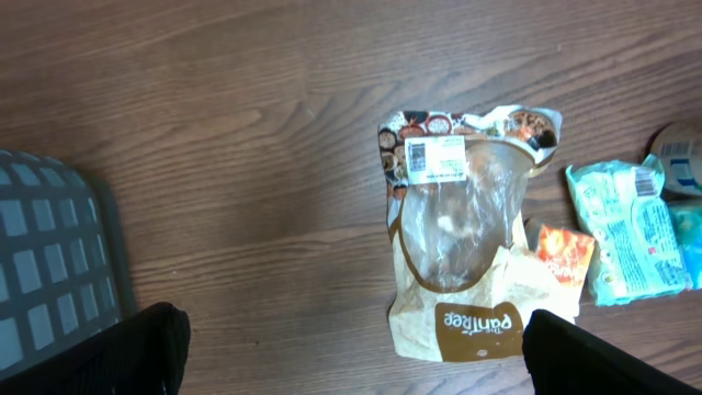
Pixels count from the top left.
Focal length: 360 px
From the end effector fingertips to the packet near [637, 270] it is thirty-one centimetres.
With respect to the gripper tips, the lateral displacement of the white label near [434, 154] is seven centimetres to the right.
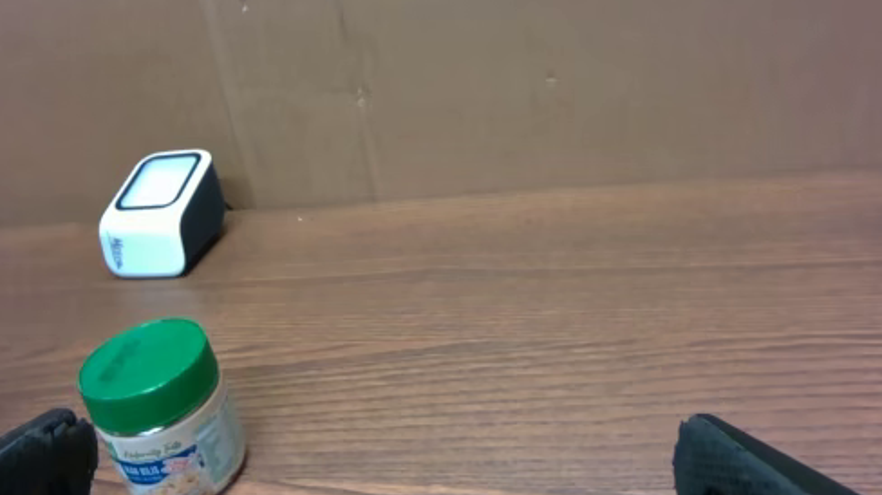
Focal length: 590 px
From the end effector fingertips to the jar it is twenty-two centimetres.
